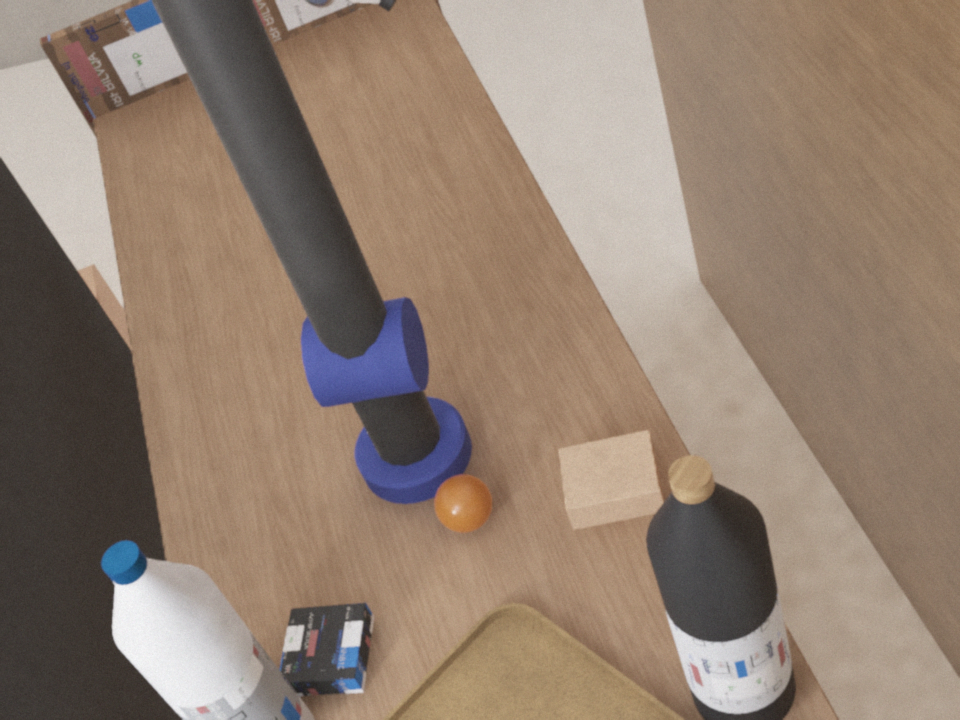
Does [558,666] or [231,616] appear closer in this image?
[231,616]

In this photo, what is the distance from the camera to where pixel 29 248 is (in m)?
1.998

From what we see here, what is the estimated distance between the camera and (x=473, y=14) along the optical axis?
3.494m

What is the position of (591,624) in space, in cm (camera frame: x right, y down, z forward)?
(10.2, 24.2, 123.8)

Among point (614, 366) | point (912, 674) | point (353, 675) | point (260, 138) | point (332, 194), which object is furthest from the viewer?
point (912, 674)

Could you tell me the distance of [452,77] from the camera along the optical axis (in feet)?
6.102

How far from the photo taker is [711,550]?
0.954 meters

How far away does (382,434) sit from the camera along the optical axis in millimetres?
1341

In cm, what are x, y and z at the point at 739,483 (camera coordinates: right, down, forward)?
(44.5, 21.2, 232.7)

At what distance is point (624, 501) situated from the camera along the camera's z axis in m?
1.283

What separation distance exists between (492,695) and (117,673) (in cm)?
60.2

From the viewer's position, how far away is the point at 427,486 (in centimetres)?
136.5

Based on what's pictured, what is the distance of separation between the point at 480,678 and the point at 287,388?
46.2cm

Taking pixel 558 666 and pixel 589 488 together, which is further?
pixel 589 488

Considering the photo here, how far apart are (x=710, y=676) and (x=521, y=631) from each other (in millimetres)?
233

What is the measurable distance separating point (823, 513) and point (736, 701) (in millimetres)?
1213

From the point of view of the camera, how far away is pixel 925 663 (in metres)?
2.027
